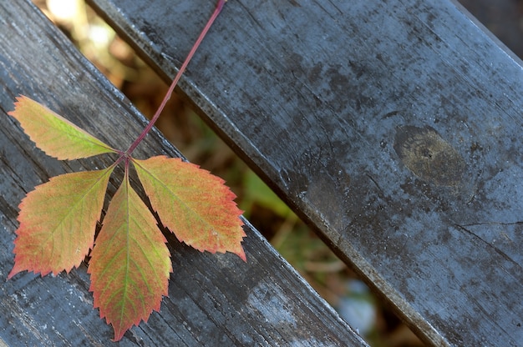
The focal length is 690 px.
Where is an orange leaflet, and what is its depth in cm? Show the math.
Position in the image: (128, 262)
Edges: (119, 339), (126, 173)
Size in the image = sqrt((126 - 119)^2 + (339 - 173)^2) = 166 px
True size ≈ 7.4 cm
Depth = focal length * true size / size in the image = 690 * 7.4 / 166 = 30.8 cm
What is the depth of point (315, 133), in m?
0.34
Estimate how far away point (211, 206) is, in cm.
31.2
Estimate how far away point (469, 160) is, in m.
0.34
